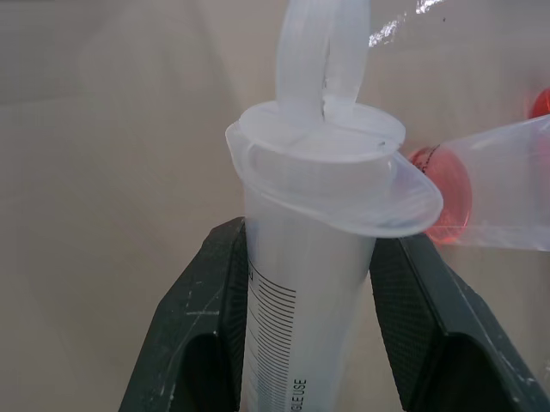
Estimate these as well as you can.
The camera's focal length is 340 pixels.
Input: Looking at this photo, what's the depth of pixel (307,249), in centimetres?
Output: 7.8 cm.
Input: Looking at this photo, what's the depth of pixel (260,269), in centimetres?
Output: 8.6 cm.
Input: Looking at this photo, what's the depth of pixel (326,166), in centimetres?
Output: 7.1 cm.
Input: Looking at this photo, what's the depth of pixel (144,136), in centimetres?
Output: 13.3 cm.
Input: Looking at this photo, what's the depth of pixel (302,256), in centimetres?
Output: 7.9 cm.
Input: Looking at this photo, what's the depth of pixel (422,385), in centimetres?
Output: 6.3 cm.
